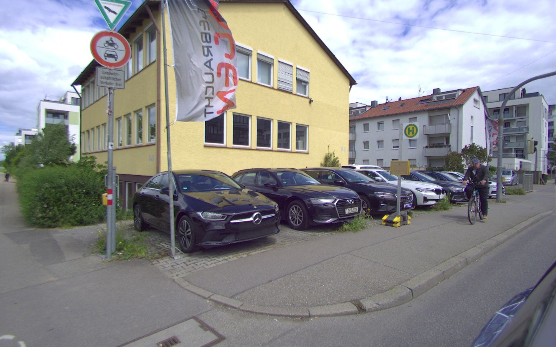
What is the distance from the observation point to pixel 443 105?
35.5 m

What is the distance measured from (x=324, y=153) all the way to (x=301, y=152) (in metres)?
2.34

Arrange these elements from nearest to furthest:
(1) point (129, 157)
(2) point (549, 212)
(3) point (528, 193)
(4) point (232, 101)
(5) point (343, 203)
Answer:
(4) point (232, 101) → (5) point (343, 203) → (2) point (549, 212) → (1) point (129, 157) → (3) point (528, 193)

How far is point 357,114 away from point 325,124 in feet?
95.5

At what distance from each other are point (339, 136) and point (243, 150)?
8651 millimetres

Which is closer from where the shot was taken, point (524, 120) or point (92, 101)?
point (92, 101)

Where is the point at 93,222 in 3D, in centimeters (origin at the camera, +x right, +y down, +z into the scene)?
(-531, 147, 843)

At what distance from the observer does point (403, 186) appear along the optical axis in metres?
8.61

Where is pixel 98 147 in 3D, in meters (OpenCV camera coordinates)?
(-12.08, -1.50, 19.78)

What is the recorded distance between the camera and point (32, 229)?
7.72 metres

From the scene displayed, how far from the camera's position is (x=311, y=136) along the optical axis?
1825 cm

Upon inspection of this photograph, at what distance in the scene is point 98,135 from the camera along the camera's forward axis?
778 inches

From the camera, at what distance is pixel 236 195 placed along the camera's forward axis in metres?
5.14

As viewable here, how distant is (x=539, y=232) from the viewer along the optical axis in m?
7.24

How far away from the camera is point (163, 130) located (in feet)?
38.5

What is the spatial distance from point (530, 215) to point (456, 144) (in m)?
29.1

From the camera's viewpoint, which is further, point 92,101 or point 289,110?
point 92,101

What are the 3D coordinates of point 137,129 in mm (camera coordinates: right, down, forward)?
(-6751, -1934, 14143)

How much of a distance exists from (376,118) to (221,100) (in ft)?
135

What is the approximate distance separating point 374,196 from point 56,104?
61.7 m

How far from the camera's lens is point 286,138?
19.7 m

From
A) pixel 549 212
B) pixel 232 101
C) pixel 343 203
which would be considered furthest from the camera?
pixel 549 212

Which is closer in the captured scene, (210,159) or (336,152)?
(210,159)
